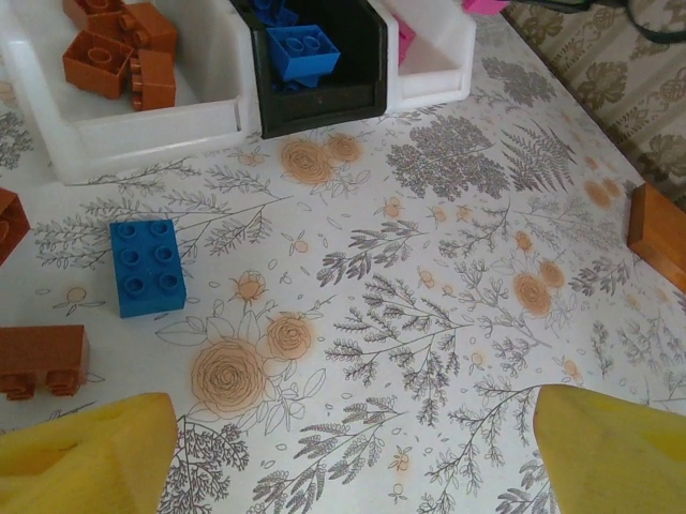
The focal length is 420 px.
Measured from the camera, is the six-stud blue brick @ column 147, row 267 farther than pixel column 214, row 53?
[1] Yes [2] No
2
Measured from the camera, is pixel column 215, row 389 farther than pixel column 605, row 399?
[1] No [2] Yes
2
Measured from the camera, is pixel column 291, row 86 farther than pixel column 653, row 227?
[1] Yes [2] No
2
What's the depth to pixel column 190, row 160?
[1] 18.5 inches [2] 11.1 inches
2
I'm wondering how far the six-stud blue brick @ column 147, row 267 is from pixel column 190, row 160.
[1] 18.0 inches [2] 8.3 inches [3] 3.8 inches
3
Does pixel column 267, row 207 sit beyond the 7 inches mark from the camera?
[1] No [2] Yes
2
